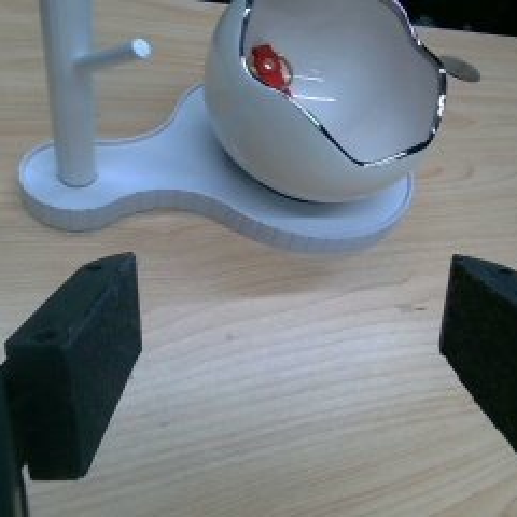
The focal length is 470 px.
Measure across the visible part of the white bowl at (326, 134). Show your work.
True span ≈ 13.4 cm
Opposite edges: (207, 101), (442, 101)
Span in the image = 442 - 207 = 235 px
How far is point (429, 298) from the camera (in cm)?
27.9
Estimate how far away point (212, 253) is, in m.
0.261
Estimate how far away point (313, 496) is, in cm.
19.5
